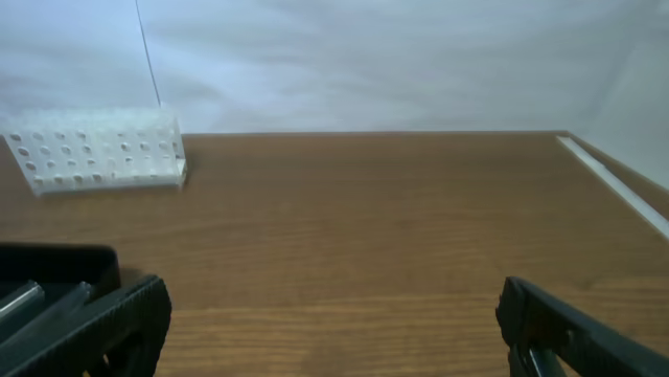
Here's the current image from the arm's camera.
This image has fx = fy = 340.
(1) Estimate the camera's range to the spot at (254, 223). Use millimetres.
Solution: 404 mm
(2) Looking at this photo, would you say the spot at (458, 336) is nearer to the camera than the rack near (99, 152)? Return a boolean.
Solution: True
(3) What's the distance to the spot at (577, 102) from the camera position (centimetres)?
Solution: 66.4 cm
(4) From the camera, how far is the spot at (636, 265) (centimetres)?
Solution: 37.0 cm
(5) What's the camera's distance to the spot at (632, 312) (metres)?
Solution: 0.316 m
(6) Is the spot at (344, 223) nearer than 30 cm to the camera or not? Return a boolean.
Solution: False
